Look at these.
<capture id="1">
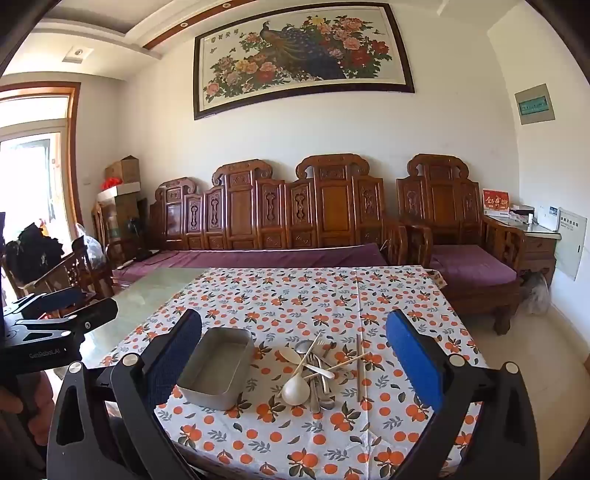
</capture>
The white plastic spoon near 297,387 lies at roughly 1.2 ft from the camera.
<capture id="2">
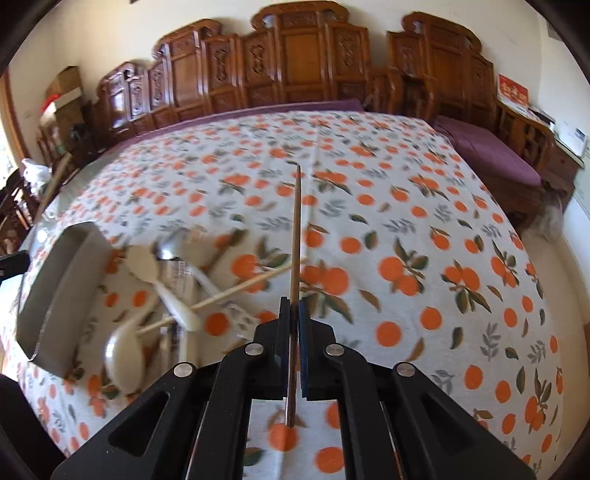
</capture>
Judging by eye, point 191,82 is 3.3 ft from the camera.
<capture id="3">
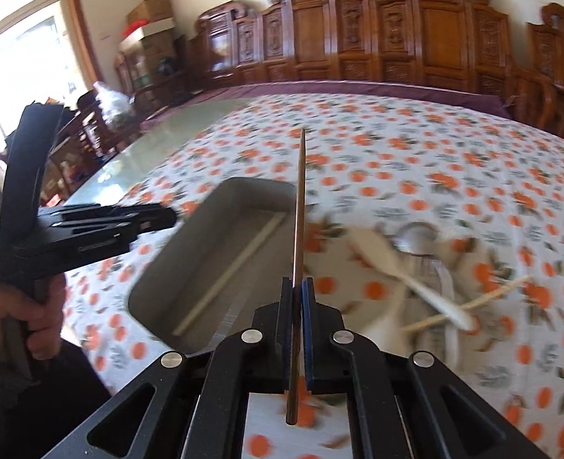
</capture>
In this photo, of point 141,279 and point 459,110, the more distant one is point 459,110.
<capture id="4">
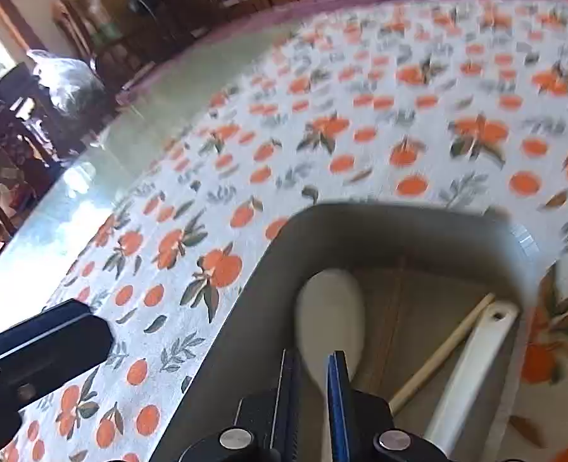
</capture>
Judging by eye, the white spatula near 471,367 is 0.5 ft from the camera.
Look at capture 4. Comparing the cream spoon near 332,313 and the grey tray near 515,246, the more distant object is the cream spoon.
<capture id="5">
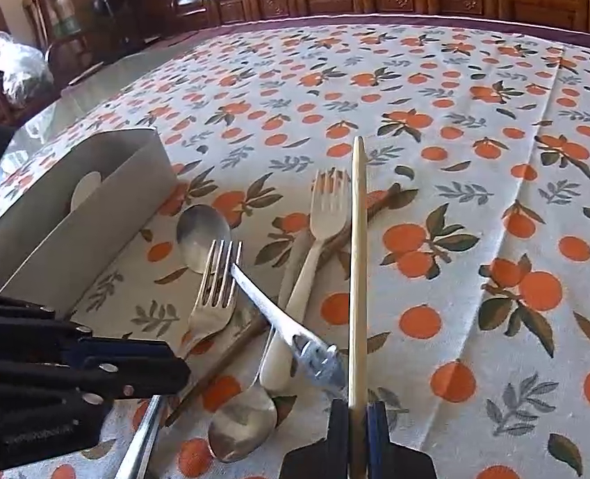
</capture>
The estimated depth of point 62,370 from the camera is 0.5 ft.
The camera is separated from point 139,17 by 6.2 ft.
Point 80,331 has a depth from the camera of 0.6 ft.
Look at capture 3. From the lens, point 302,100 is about 2.2 ft away.
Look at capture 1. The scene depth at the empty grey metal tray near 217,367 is 1.5 ft.
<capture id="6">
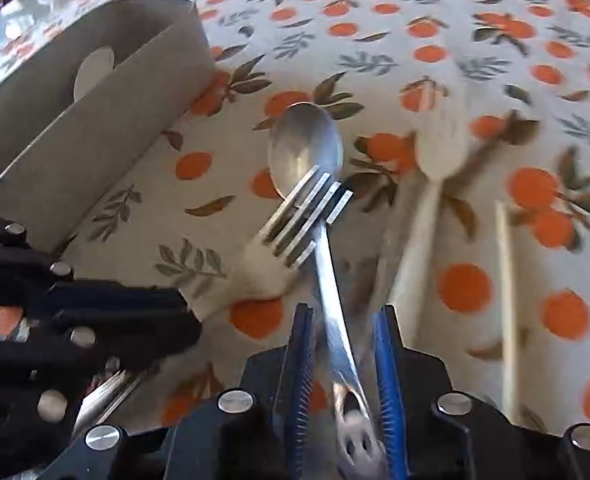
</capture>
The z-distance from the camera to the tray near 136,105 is 0.7 ft.
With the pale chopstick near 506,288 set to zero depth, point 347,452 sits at -0.1 ft.
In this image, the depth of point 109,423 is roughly 0.5 ft.
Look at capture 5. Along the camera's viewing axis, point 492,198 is 0.9 ft out.
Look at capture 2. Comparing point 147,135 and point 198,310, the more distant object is point 147,135.
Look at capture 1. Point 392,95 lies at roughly 4.2 ft from the camera.
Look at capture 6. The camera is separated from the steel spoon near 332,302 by 0.5 ft.
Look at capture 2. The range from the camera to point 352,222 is 0.8 ft.
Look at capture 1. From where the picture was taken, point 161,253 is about 6.0 ft away.
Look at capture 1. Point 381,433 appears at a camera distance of 0.9 ft.
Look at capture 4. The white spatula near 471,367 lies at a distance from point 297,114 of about 1.0 ft.
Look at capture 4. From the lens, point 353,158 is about 1.0 ft away.
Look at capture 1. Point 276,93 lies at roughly 4.8 ft from the camera.
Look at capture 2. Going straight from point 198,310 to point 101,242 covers 0.6 ft.
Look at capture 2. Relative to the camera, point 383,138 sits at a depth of 1.3 ft.
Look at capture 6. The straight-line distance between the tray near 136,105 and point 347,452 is 0.7 ft.
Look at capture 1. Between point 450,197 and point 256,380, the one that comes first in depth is point 256,380.
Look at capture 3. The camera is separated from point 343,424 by 0.5 ft.
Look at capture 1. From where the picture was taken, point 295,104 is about 4.8 ft away.
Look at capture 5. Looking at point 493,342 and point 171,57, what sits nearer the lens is point 493,342.
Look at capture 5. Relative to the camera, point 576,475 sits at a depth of 0.4 ft.
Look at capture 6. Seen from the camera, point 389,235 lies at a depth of 0.6 ft.
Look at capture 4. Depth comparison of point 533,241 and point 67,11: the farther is point 67,11.
